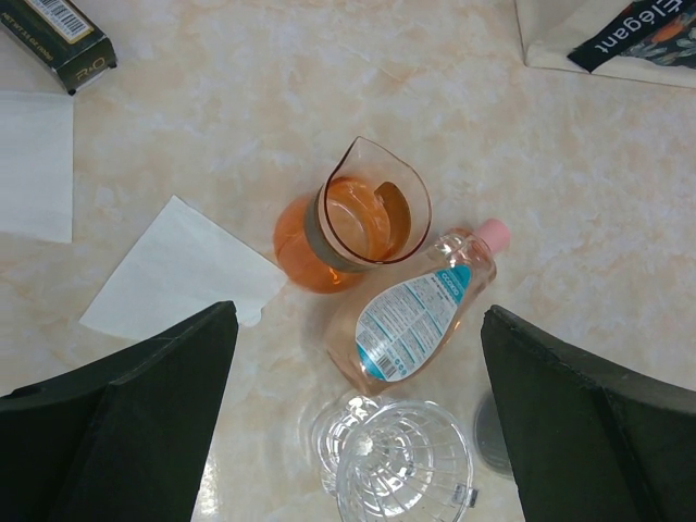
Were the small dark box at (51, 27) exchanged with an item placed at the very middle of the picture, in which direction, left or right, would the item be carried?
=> left
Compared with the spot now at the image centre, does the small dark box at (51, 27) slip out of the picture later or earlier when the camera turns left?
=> later
